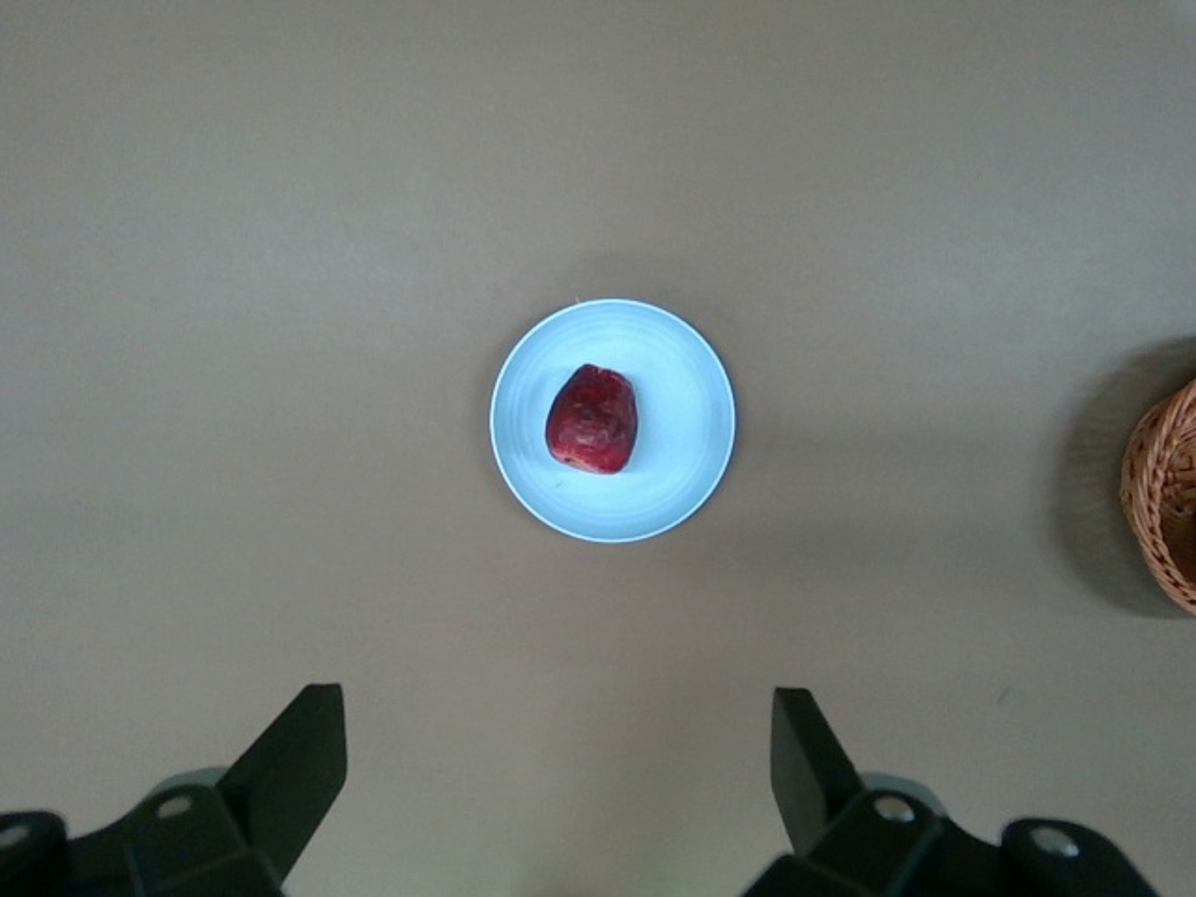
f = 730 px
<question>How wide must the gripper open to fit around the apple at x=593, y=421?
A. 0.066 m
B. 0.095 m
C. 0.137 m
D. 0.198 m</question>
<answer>A.</answer>
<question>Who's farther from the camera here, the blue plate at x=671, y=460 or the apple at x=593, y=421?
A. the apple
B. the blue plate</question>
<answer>B.</answer>
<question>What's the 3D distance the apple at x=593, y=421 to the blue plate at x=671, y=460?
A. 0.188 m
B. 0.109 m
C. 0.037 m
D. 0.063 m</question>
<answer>B.</answer>
